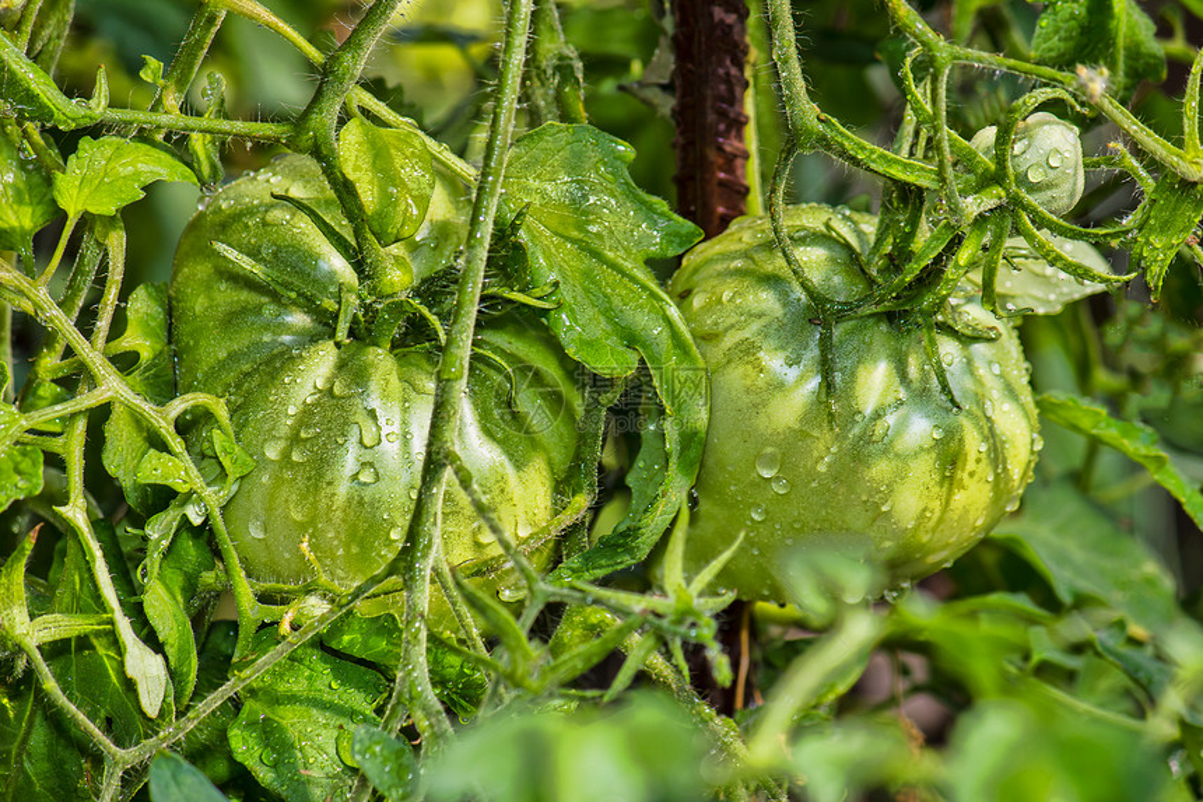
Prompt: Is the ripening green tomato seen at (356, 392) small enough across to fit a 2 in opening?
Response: No.

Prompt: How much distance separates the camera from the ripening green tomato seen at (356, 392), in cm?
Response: Roughly 31.3 cm.

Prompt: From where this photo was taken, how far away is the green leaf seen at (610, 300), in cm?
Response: It's roughly 30.9 cm from the lens.

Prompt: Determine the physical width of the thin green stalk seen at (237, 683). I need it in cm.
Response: Around 0.3 cm, I'd say.

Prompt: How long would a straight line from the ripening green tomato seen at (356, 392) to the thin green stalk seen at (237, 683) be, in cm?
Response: That's roughly 6.1 cm.

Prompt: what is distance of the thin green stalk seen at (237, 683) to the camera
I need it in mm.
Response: Depth: 284 mm.

